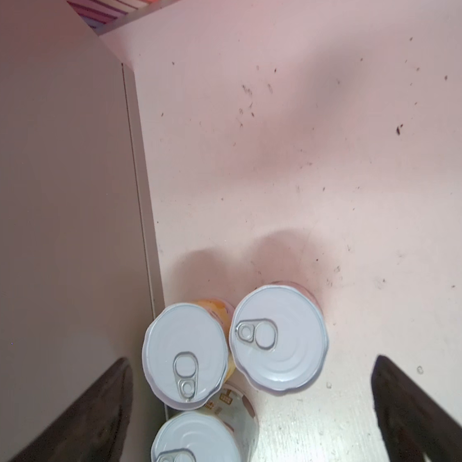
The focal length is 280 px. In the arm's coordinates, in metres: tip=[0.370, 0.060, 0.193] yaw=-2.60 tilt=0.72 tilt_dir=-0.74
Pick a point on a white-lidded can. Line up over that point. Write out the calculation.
White-lidded can: at (278, 337)
Going straight down, the gripper lands at: (283, 321)
Gap right in the picture ≈ -0.004 m
Gap up in the picture ≈ -0.010 m
Picture right, in the arm's axes = (cos(yaw), sin(yaw)) = (cos(-2.60), sin(-2.60)) = (-0.857, -0.516)
Picture up, in the arm's axes = (-sin(yaw), cos(yaw)) = (0.516, -0.857)
Move = gap right × picture right + gap up × picture up = -0.004 × (-0.857, -0.516) + (-0.010) × (0.516, -0.857) = (-0.002, 0.011) m
New position = tip + move = (0.370, 0.060) + (-0.002, 0.011) = (0.368, 0.071) m
Length of the move = √((-0.002)² + 0.011²) = 0.011 m
Lined up before moving (within 0.02 m)? 0.011 < 0.02, so yes
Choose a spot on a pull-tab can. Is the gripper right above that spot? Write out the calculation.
Pull-tab can: at (188, 363)
Going straight down, the gripper lands at: (283, 321)
Gap right in the picture ≈ -0.077 m
Gap up in the picture ≈ -0.032 m
Picture right, in the arm's axes = (cos(yaw), sin(yaw)) = (cos(-2.60), sin(-2.60)) = (-0.857, -0.516)
Picture up, in the arm's axes = (-sin(yaw), cos(yaw)) = (0.516, -0.857)
Move = gap right × picture right + gap up × picture up = -0.077 × (-0.857, -0.516) + (-0.032) × (0.516, -0.857) = (0.049, 0.067) m
New position = tip + move = (0.370, 0.060) + (0.049, 0.067) = (0.419, 0.127) m
Length of the move = √(0.049² + 0.067²) = 0.083 m
Lined up (within 0.02 m)? 0.083 ≥ 0.02, so no
